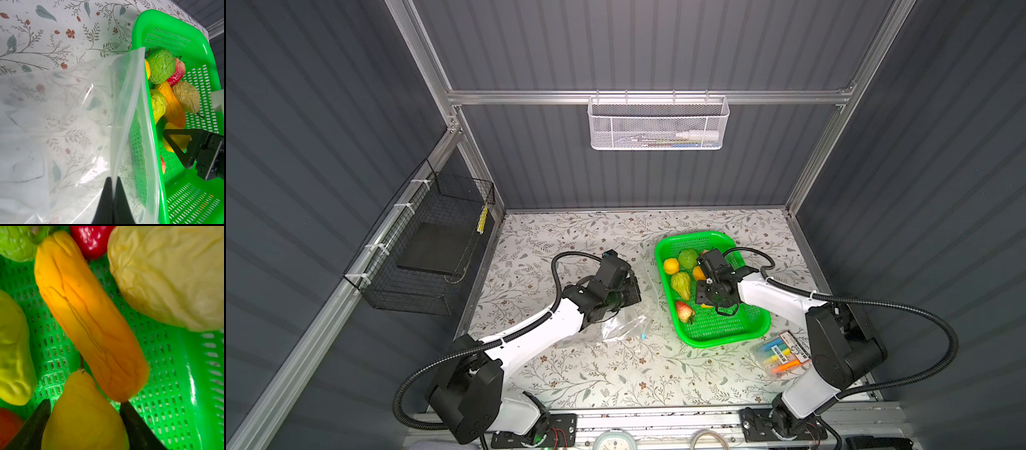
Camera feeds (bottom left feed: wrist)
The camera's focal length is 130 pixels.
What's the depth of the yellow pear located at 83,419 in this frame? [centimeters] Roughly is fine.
7cm
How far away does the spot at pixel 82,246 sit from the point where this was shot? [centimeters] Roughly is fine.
9cm
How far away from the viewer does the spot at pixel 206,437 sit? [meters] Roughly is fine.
0.14m
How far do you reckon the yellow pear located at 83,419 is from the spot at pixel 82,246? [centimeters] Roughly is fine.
11cm
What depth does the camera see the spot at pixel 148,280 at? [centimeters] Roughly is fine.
7cm
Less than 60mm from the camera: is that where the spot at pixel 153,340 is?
no
